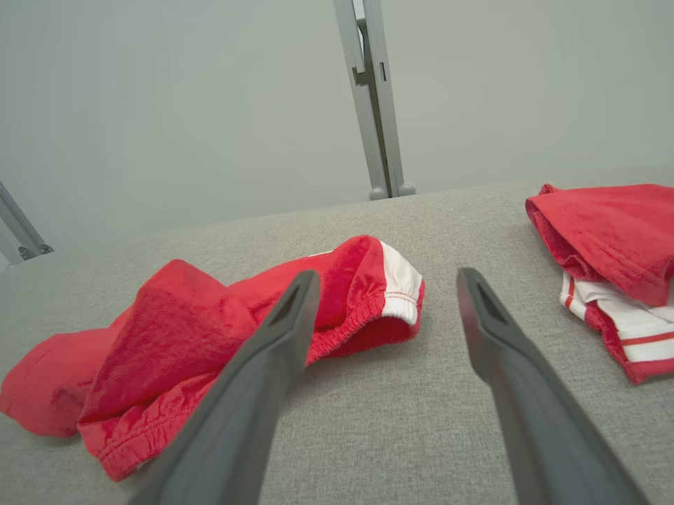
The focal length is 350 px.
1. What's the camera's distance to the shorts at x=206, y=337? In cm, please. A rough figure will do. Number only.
22
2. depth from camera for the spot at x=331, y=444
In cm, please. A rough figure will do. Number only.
19
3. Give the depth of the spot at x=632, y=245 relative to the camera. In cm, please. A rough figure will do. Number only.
19
